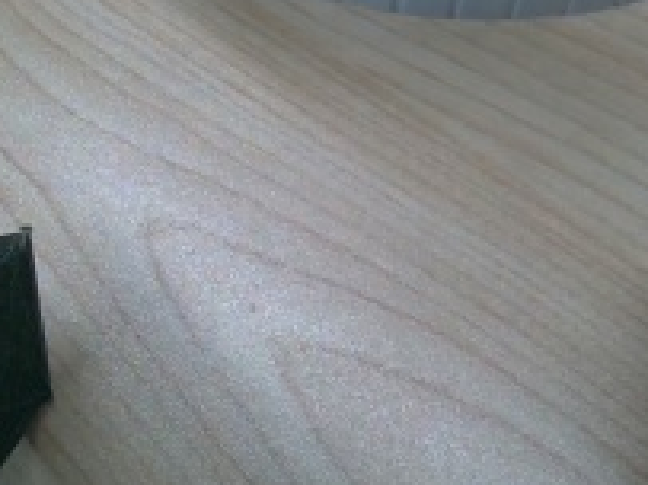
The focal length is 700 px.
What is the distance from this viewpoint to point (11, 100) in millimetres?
116

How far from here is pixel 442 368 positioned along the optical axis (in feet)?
0.318

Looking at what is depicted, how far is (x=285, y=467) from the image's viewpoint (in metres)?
0.092

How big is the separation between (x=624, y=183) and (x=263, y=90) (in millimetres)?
60

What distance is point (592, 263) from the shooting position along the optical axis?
10.4cm

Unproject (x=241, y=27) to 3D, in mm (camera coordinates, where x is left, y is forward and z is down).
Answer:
(15, 123, -39)

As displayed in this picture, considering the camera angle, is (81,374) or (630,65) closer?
(81,374)

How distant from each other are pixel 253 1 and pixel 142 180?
0.041 m

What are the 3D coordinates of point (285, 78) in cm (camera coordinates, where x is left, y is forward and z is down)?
(0.7, 11.8, -2.8)

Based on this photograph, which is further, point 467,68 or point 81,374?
point 467,68

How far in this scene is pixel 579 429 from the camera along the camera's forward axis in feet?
0.307

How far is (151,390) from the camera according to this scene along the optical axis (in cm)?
9.6

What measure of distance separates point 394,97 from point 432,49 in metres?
0.013

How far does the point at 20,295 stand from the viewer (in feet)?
0.249

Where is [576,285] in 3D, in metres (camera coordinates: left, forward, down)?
(-0.037, 0.102, 0.006)

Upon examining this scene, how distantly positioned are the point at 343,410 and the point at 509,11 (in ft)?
0.246

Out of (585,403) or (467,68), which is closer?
(585,403)

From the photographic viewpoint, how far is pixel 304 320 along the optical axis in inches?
3.93

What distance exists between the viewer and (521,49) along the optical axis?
0.395 ft

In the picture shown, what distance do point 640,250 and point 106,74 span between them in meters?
0.091
